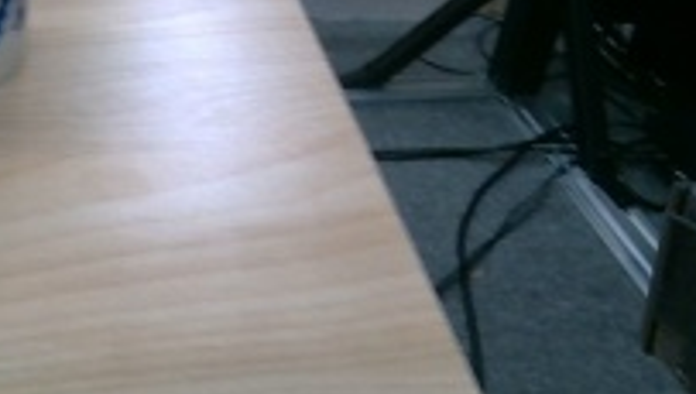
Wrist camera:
Question: Compared with the spot at pixel (x=464, y=11), is the spot at pixel (x=540, y=255) closer to the camera?
1) Yes
2) No
Answer: 1

Question: Give me the depth of the spot at pixel (x=516, y=244).
1) 0.550 m
2) 1.198 m
Answer: 2

Question: From the camera, how far is the spot at pixel (x=457, y=275)?
1) 1.997 m
2) 1.128 m
Answer: 2

Question: Q: distance between the spot at pixel (x=639, y=46) and the spot at pixel (x=464, y=11)?
1) 0.298 m
2) 0.512 m
Answer: 1

Question: How far apart are the spot at pixel (x=516, y=244) and the spot at pixel (x=639, y=265) in real space, point to point?
1) 0.176 m
2) 0.280 m
3) 0.444 m
4) 0.706 m
Answer: 1

Question: Estimate how far from the lens the spot at pixel (x=639, y=265) is.
1) 2.334 m
2) 1.198 m
Answer: 2

Question: Compute the depth of the spot at pixel (x=409, y=145) in camera coordinates.
1) 0.709 m
2) 1.369 m
Answer: 2

